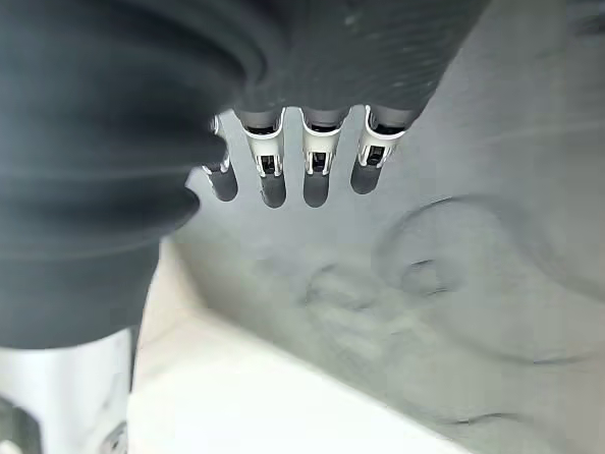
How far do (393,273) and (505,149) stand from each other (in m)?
0.271

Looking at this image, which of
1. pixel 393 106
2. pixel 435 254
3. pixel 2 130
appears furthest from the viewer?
pixel 435 254

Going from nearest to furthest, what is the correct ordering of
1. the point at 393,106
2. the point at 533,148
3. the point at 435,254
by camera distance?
the point at 393,106 < the point at 533,148 < the point at 435,254

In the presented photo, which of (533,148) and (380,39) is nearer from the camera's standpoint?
(380,39)

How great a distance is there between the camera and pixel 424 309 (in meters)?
0.599

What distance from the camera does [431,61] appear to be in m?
0.071

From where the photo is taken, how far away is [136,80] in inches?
1.85

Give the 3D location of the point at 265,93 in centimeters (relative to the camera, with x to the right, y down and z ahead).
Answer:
(-0.9, -3.2, 7.9)

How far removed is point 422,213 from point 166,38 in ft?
1.724

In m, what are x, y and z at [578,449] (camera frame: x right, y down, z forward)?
(0.457, 0.369, 0.525)

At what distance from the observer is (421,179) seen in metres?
0.506

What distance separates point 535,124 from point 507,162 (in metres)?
0.051

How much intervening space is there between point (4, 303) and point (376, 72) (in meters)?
0.085

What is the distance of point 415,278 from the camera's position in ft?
1.912

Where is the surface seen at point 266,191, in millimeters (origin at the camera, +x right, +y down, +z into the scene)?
(-22, -22, 198)

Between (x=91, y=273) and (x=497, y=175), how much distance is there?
500 mm

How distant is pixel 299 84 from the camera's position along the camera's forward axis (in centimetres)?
7.6

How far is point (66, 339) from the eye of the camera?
0.220 feet

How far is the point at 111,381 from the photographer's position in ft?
0.261

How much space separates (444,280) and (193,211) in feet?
1.811

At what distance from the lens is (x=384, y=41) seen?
0.212 feet

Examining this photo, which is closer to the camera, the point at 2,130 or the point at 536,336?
the point at 2,130

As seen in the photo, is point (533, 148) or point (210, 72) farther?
point (533, 148)
